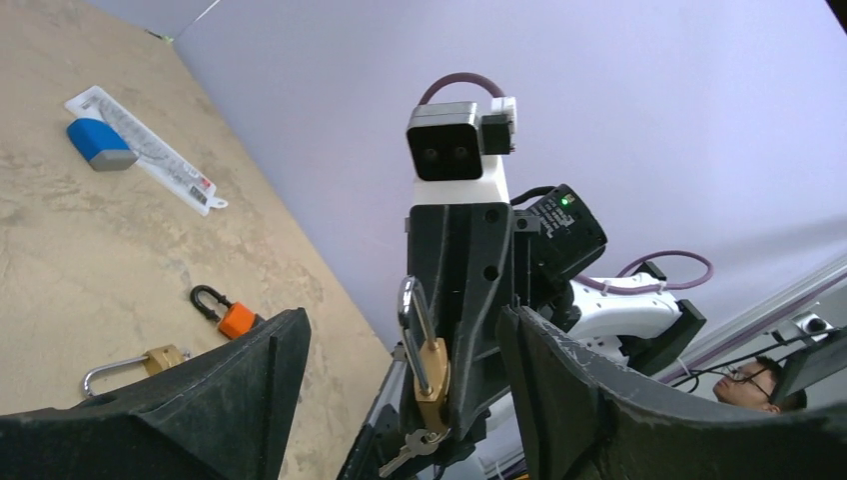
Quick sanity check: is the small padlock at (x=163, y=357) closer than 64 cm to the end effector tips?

yes

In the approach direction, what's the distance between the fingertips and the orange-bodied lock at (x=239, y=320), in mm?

162

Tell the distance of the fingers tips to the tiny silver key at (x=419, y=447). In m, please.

0.061

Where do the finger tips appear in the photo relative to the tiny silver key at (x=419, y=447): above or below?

above

